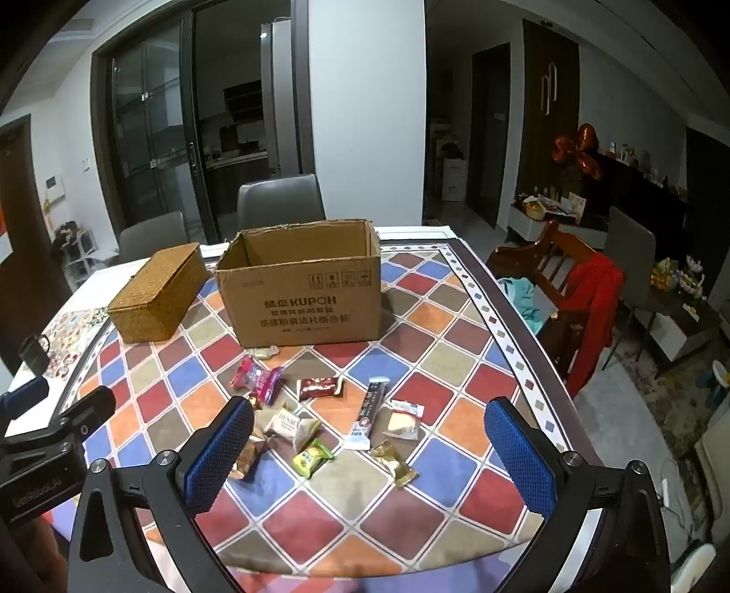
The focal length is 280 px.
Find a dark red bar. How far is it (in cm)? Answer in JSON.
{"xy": [320, 389], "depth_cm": 35.8}
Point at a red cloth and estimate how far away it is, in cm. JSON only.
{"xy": [589, 301], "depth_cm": 56.6}
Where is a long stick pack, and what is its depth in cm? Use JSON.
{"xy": [368, 413], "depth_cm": 32.6}
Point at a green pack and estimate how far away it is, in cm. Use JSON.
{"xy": [313, 457], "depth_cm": 28.2}
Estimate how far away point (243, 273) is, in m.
0.343
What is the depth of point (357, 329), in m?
0.425
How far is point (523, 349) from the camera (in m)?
0.419
